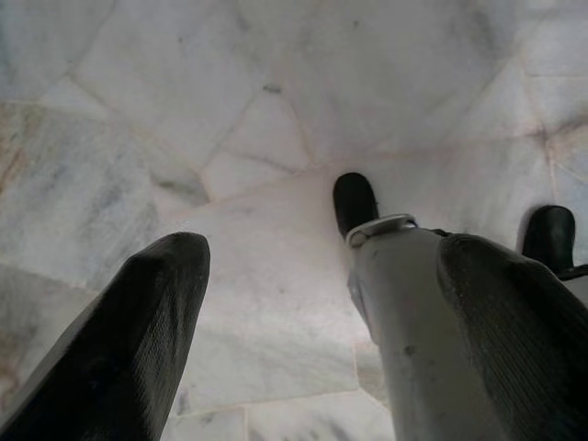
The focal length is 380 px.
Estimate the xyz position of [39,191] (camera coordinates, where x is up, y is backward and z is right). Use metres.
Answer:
(0.056, -0.726, -0.506)

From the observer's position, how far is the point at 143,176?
702 mm

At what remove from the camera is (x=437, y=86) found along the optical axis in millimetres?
641

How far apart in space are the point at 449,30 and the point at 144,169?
597 mm

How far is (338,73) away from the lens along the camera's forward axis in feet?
2.14

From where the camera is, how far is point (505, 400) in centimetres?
7.3

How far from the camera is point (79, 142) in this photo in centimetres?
71.2

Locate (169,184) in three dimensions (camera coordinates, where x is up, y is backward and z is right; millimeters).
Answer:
(67, -697, -240)

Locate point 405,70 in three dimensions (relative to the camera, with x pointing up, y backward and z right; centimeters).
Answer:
(25.8, -64.3, 18.6)

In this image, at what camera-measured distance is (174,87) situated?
68.5 centimetres

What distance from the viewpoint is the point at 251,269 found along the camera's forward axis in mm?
690

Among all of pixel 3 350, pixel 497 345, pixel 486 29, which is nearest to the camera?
pixel 497 345

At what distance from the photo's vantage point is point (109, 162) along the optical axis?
2.321 feet

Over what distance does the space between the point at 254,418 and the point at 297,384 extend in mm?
110

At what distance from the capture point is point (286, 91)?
663mm

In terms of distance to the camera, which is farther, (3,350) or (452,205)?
(3,350)

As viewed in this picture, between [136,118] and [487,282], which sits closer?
[487,282]

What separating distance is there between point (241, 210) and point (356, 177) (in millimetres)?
215

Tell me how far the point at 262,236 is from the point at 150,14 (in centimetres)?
45.8

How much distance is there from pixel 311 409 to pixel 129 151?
23.37 inches

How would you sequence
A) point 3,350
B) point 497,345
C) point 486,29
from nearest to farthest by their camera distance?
point 497,345 < point 486,29 < point 3,350

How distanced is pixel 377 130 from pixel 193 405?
2.037 ft

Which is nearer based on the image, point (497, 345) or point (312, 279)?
point (497, 345)
